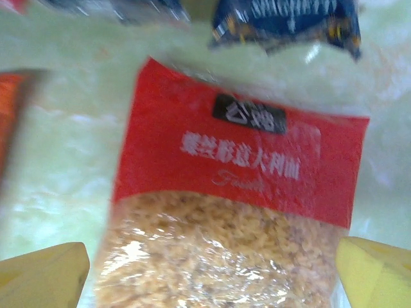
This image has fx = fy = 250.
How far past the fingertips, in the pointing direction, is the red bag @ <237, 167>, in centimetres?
6.6
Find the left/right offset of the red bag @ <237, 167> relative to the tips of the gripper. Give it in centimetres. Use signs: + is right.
1.7
